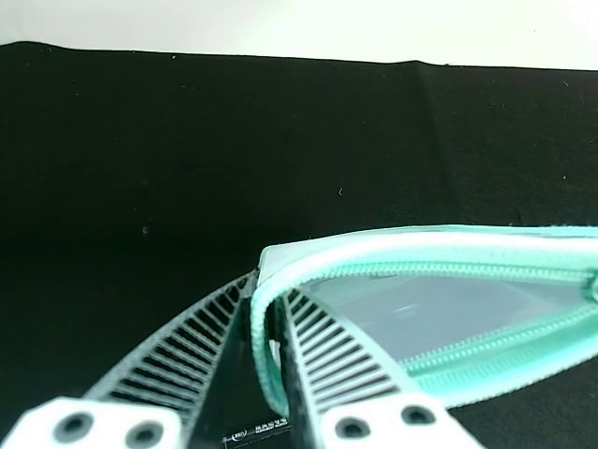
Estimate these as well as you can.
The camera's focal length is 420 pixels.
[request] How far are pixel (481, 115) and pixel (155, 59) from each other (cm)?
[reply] 33.3 cm
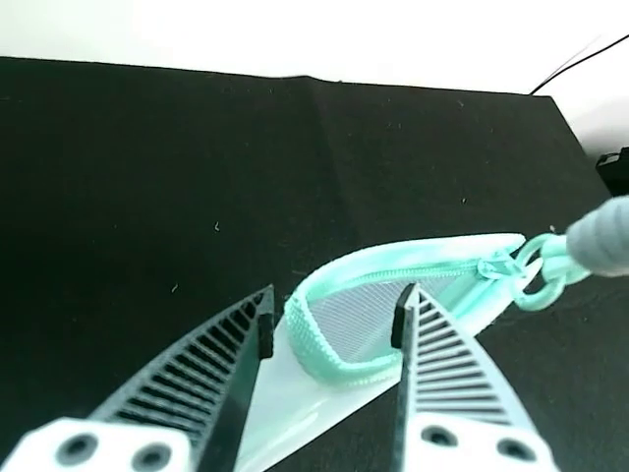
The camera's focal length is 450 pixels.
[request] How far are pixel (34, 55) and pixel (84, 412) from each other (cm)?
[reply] 26.6 cm
